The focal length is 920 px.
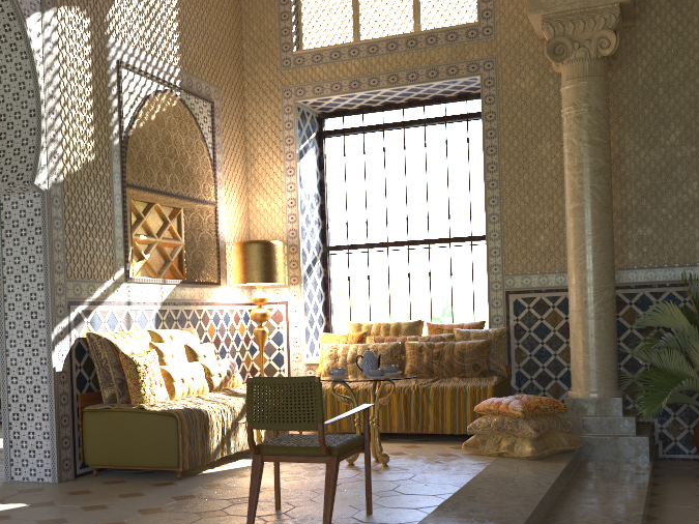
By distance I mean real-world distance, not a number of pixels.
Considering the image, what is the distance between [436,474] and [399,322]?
162 inches

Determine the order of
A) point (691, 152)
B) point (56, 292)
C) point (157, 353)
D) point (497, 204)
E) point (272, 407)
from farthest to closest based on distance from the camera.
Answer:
point (497, 204) → point (691, 152) → point (157, 353) → point (56, 292) → point (272, 407)

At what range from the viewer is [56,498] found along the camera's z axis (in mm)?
8544

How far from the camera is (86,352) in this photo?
10076 millimetres

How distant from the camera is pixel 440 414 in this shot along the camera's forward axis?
1180cm

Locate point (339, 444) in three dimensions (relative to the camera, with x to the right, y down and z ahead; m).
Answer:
(-0.08, 1.44, 7.16)

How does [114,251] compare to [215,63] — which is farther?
[215,63]

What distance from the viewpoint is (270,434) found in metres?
11.4

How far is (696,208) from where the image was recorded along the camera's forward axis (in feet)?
40.0

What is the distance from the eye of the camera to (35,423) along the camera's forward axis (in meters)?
9.51

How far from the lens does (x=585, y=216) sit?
38.5 feet

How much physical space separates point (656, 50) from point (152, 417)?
8.05m

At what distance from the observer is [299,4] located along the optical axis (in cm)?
1446

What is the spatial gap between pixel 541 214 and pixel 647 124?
1757 mm

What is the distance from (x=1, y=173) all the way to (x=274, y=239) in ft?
17.1

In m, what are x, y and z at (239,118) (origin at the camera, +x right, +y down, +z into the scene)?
(-1.70, -2.20, 14.22)

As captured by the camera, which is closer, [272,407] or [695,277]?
[272,407]

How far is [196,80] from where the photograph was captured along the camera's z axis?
13.0 metres

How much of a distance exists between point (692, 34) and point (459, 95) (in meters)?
3.37

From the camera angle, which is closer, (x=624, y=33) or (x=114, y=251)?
(x=114, y=251)

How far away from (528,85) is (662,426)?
4918mm

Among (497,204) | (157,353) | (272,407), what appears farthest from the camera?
(497,204)

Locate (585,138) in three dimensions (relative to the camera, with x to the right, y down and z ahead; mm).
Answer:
(2927, -1526, 11788)
